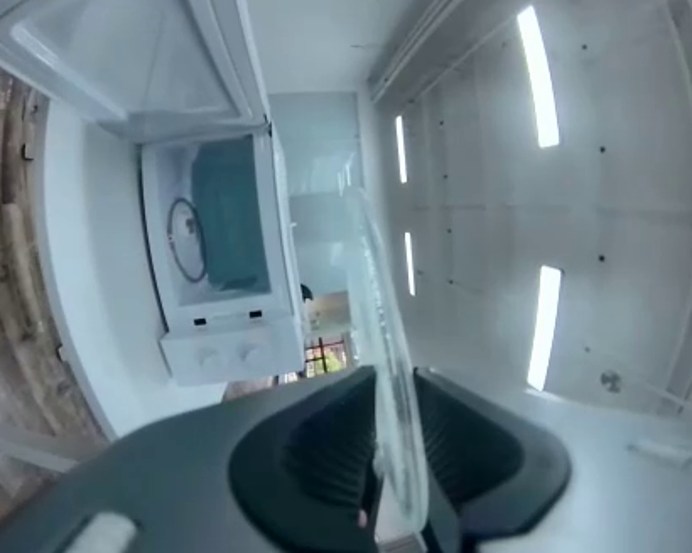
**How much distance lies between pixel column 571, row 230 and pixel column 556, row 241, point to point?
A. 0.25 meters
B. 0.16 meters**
A. 0.25 meters

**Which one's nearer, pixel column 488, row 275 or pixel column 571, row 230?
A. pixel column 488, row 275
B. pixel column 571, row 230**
B. pixel column 571, row 230

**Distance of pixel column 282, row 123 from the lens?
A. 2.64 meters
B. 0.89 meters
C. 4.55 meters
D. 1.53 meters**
C. 4.55 meters

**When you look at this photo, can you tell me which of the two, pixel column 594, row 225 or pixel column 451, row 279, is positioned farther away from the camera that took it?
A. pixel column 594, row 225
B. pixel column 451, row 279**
B. pixel column 451, row 279

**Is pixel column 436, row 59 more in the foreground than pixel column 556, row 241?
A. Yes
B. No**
B. No

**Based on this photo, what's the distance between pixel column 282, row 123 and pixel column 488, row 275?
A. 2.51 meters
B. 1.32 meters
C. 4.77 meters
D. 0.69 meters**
C. 4.77 meters

